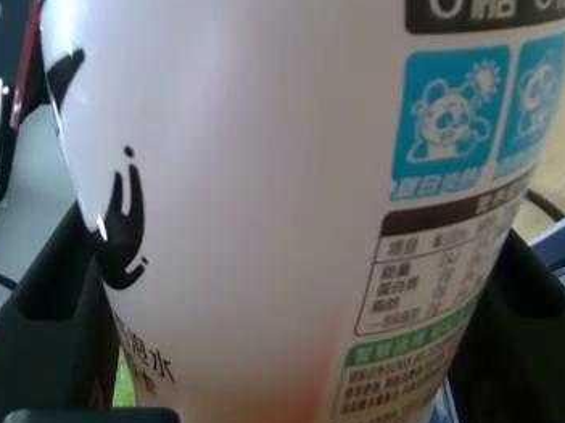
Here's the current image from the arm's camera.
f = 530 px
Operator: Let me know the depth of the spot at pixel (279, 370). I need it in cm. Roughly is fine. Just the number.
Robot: 7
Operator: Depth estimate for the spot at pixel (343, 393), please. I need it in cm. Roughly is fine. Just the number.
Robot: 8
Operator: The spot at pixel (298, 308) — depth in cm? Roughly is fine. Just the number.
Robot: 7
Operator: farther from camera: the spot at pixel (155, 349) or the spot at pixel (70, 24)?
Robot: spot at pixel (155, 349)
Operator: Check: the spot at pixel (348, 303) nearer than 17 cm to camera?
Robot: Yes
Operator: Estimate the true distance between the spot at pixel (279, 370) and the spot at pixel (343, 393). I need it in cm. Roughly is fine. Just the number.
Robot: 1
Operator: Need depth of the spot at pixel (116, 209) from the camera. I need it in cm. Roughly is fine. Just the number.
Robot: 7
